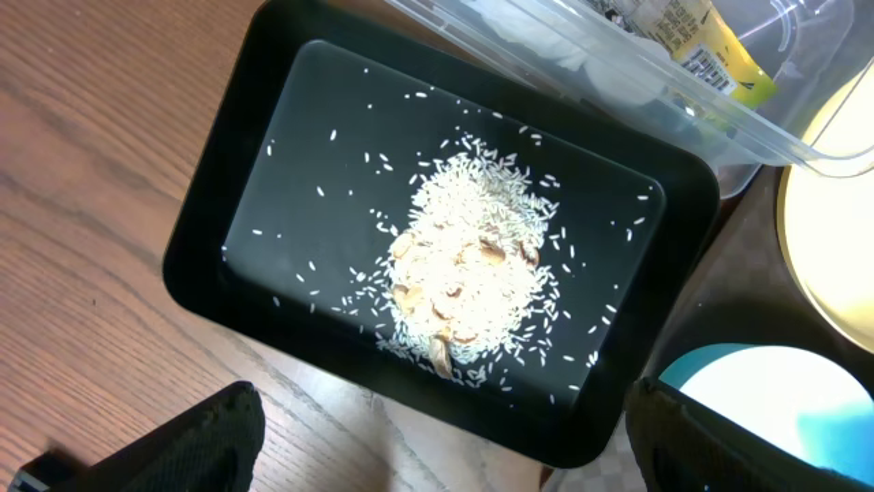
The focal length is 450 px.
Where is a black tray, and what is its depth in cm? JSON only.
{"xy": [232, 267], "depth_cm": 28.8}
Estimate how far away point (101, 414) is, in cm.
30.1
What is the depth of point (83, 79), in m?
0.29
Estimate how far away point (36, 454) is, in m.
0.30
